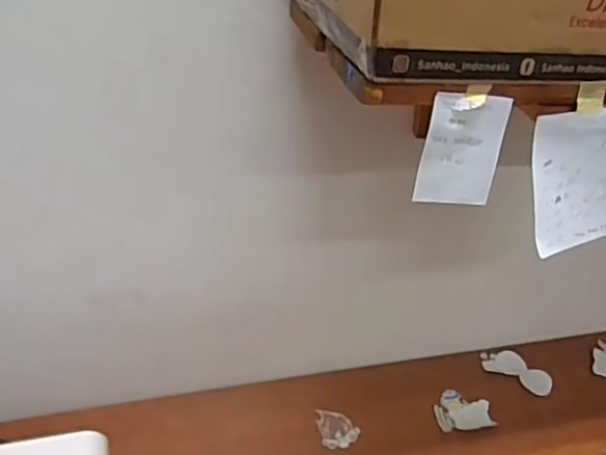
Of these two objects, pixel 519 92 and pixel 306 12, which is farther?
pixel 306 12

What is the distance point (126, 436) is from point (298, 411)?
27.3 cm

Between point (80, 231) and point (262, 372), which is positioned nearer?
point (80, 231)

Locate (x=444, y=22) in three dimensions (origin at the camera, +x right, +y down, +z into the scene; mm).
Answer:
(116, -166, 519)

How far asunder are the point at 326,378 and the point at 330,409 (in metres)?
0.118

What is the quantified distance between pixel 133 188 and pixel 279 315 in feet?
1.086

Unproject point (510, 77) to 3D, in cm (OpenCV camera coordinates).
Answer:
(18.5, -13.4, 55.8)

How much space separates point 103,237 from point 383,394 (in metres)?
0.541

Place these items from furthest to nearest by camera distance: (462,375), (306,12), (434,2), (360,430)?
(462,375), (360,430), (306,12), (434,2)

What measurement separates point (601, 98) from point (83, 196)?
768 mm

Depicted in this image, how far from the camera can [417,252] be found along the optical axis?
116.2 cm

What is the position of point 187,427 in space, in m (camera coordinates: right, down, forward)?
(-0.186, 0.330, 1.068)

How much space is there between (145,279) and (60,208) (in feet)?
0.541

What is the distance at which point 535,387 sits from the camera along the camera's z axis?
1.132m

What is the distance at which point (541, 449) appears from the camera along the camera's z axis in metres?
1.024

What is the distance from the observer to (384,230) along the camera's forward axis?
113.6 centimetres

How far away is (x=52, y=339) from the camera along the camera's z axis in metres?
1.099

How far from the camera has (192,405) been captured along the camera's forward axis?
112.5 centimetres

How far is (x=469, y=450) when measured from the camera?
1020 mm

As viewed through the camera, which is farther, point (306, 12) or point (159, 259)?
point (159, 259)

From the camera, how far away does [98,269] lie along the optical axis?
1.075 meters

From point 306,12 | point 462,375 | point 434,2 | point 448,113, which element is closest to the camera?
point 434,2

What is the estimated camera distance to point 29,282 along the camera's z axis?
3.444ft
